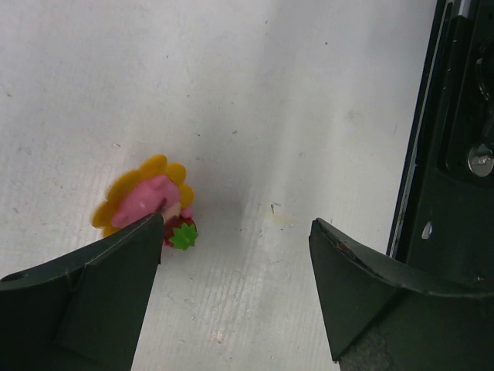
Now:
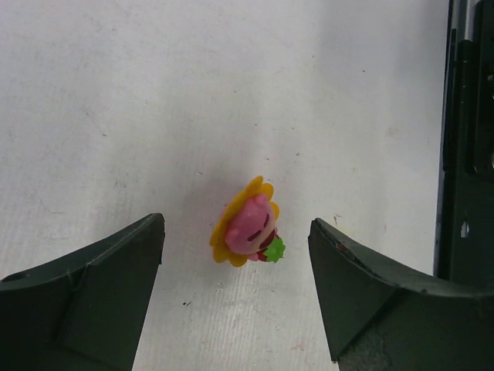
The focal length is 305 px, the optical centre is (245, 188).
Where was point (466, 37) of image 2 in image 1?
[460, 12]
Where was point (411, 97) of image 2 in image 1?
[382, 76]
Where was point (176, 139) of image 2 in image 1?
[93, 105]
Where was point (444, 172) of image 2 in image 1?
[415, 166]
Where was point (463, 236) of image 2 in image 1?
[424, 237]
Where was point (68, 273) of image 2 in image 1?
on the gripper
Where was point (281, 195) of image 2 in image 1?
[210, 176]
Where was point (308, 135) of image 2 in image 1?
[250, 112]
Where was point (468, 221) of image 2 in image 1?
[432, 221]
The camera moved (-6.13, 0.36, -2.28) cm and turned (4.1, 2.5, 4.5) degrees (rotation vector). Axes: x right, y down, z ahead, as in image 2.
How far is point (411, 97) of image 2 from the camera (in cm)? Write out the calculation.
Same point in image 1: (382, 76)
Lens distortion: small
Without the rotation = (382, 76) rotated by (-4.1, -2.5, -4.5) degrees = (355, 93)
Parallax in x = 355 - 411 = -56 px
Pixels from centre = 355 - 245 = 110 px
Depth = (focal length * move right - pixels from centre * move ahead) / parallax = (305 * (-6.13) - 110 * (-2.28)) / (-56) = (-1869.65 - (-250.8)) / (-56) = -1618.85 / (-56) = 28.9 cm
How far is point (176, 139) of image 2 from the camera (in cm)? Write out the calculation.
Same point in image 1: (93, 105)
Lens distortion: small
Without the rotation = (93, 105) rotated by (-4.1, -2.5, -4.5) degrees = (73, 139)
Parallax in x = 73 - 176 = -103 px
Pixels from centre = 73 - 245 = -172 px
Depth = (focal length * move right - pixels from centre * move ahead) / parallax = (305 * (-6.13) - (-172) * (-2.28)) / (-103) = (-1869.65 - 392.16) / (-103) = -2261.81 / (-103) = 22.0 cm
